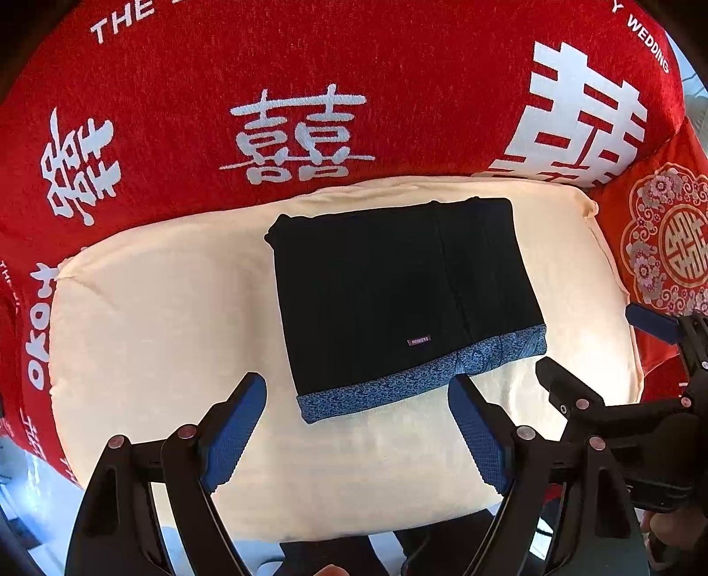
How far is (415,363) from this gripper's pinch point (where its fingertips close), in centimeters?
13.0

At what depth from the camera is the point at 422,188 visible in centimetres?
36.5

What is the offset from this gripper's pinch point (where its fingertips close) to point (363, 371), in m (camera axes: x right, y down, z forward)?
(0.007, 0.031, 0.116)

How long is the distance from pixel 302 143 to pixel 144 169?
21.6cm

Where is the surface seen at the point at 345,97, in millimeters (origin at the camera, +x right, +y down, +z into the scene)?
(-11, -215, 229)

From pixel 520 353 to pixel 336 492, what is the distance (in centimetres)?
26.5

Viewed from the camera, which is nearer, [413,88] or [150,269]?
[413,88]

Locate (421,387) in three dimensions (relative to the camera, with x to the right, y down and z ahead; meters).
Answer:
(0.062, 0.081, 0.243)

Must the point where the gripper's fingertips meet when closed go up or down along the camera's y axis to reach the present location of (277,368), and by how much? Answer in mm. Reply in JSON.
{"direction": "down", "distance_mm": 47}

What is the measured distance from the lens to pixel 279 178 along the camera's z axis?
1.073 feet

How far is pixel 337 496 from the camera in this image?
270mm

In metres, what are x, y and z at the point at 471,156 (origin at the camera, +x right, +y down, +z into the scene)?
(0.160, -0.201, 0.317)

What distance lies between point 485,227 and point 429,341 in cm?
14.6

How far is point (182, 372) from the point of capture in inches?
11.93

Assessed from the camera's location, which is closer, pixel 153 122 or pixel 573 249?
pixel 153 122

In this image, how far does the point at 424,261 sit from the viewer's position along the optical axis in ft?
0.895

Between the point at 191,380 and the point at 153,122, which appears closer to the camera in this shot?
the point at 153,122

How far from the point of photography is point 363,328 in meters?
0.256

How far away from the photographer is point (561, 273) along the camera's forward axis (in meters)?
0.342

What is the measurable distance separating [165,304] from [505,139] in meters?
0.529

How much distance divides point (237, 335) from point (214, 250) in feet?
0.419

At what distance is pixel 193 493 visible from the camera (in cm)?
5.0

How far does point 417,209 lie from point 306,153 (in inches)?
5.94

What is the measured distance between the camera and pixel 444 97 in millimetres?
233

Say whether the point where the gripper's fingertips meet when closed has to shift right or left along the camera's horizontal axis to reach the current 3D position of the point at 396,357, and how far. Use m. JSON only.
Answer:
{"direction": "right", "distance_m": 0.038}
